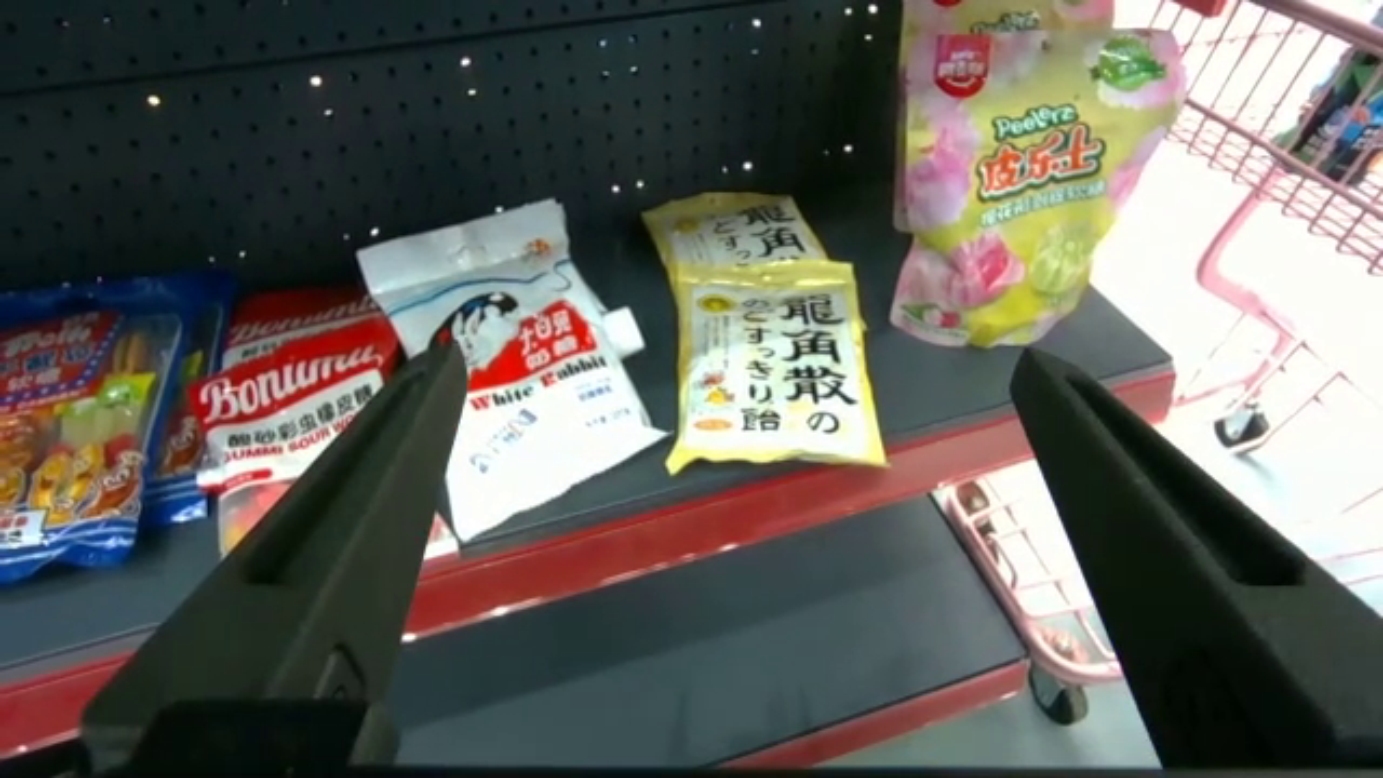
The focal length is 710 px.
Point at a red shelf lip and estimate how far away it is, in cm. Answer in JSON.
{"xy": [472, 591], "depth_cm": 40.2}
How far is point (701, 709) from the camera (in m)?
0.72
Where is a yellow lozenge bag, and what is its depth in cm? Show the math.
Position in the image: (774, 400)
Opposite edges: (678, 368), (866, 362)
Size in the image = sqrt((866 - 678)**2 + (368 - 362)**2) = 188 px
Actual size ~ 12.3 cm
Distance = focal length * actual size / size in the image = 710 * 12.3 / 188 = 46.5 cm
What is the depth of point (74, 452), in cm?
40.3
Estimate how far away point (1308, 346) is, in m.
0.88
